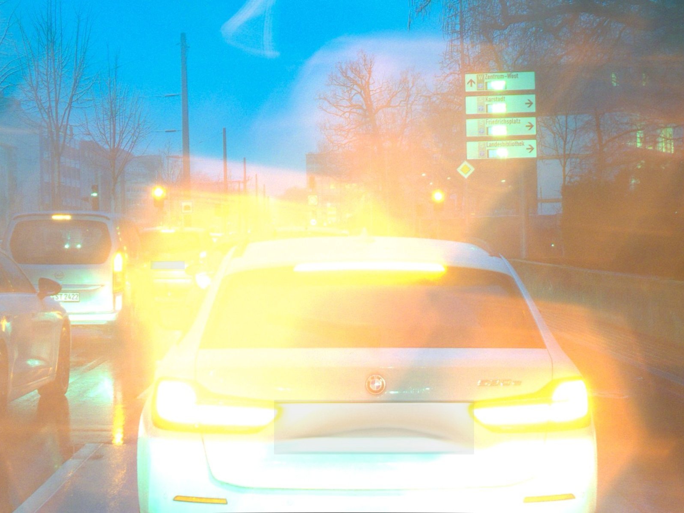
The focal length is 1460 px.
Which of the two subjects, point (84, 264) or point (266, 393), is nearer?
point (266, 393)

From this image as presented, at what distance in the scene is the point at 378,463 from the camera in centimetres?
516

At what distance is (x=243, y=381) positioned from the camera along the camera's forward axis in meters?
5.16

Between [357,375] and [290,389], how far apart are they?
242 mm

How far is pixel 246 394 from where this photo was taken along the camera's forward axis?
516cm

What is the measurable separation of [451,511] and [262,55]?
1744 millimetres

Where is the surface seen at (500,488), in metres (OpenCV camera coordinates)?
(0.56, 0.81, 5.16)

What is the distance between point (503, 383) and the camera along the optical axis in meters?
5.21

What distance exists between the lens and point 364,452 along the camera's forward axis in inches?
203

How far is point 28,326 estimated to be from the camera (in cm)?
1137

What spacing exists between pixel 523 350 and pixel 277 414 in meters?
0.89

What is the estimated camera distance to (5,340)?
33.0 feet

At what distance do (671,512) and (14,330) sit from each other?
673 cm

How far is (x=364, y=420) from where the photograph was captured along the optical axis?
5.18m

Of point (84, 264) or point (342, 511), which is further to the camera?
point (84, 264)

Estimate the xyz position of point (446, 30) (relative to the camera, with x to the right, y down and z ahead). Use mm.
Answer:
(2616, -5621, 36728)

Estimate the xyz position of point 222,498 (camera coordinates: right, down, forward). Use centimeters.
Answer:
(-42, 84, 514)

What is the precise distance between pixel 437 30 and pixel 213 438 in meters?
32.2

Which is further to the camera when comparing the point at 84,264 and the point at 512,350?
the point at 84,264

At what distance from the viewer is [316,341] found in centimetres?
522

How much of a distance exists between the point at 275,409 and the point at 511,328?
88cm
